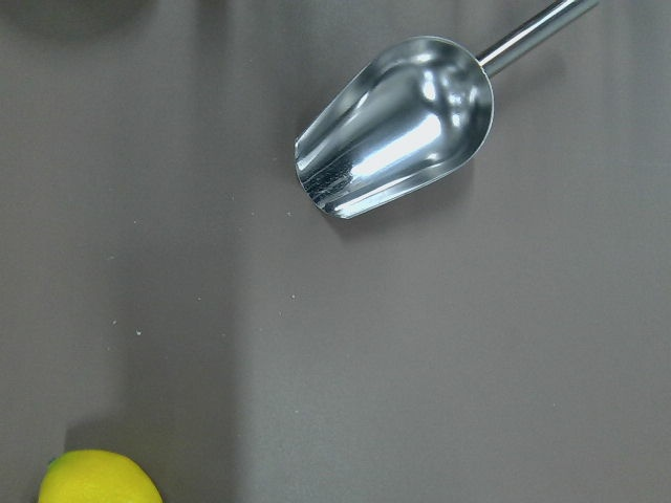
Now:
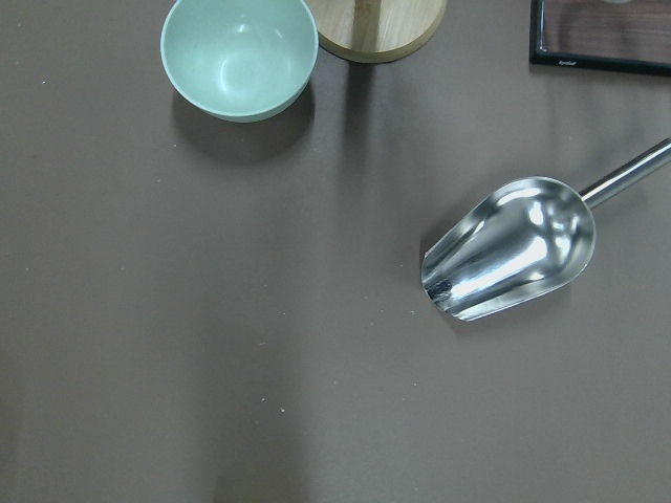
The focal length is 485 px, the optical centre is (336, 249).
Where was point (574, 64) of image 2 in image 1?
out of view
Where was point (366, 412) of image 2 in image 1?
[238, 328]
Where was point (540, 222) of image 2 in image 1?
[433, 97]
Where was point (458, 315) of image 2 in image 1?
[339, 212]
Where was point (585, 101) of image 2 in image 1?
out of view
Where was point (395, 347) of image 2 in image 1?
[270, 253]
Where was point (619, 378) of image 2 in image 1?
[527, 278]
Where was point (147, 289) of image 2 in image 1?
out of view
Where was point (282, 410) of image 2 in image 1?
[138, 333]
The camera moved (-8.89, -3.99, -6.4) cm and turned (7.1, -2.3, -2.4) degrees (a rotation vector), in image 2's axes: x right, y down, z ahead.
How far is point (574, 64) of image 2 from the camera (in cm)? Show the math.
In image 1: out of view, so can't triangulate
Depth by eye ≈ 46.5 cm
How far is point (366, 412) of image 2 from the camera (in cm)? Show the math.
In image 1: (238, 328)
Lens distortion: small
Corrected for the turn = (238, 328) rotated by (-7.1, 2.3, 2.4) degrees = (251, 387)
Disparity in x = 251 - 366 = -115 px
Pixels from centre = 251 - 336 = -85 px
Depth = (focal length × move right - pixels from centre × move ahead) / disparity = (485 × (-8.89) - (-85) × (-6.4)) / (-115) = (-4311.65 - 544) / (-115) = -4855.65 / (-115) = 42.2 cm
